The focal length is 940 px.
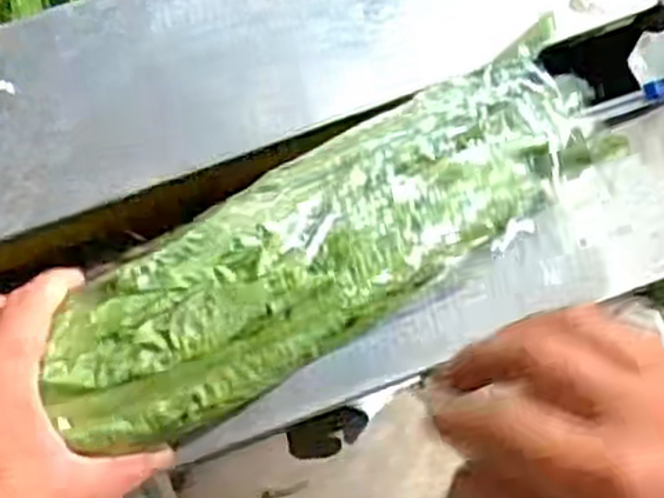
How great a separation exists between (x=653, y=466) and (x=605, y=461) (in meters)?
0.016

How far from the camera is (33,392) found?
0.403 meters

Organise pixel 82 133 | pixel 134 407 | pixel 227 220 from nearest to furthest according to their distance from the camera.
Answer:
pixel 134 407, pixel 227 220, pixel 82 133

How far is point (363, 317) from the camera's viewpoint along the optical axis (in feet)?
1.444

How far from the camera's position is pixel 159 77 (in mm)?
556

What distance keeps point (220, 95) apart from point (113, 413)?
0.220 m

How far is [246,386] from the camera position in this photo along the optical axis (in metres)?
0.427

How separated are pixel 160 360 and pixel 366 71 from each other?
0.759ft

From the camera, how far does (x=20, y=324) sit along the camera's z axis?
419 millimetres

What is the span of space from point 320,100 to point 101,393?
0.230 metres

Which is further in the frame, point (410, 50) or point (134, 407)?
point (410, 50)

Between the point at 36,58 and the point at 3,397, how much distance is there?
232 mm

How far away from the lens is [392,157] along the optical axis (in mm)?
473

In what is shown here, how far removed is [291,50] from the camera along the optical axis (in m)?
0.566

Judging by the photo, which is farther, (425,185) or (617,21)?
(617,21)

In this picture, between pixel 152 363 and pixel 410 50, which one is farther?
pixel 410 50

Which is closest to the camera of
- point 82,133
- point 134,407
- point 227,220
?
point 134,407

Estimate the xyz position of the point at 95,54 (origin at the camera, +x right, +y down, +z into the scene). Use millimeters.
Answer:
(-139, -114, 550)

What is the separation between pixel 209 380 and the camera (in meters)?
0.422

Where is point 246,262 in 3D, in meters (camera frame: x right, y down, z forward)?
(-0.040, 0.007, 0.437)

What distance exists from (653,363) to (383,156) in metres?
0.172

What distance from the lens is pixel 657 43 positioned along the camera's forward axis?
3.062ft

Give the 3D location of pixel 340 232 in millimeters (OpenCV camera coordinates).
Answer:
(3, -8, 446)
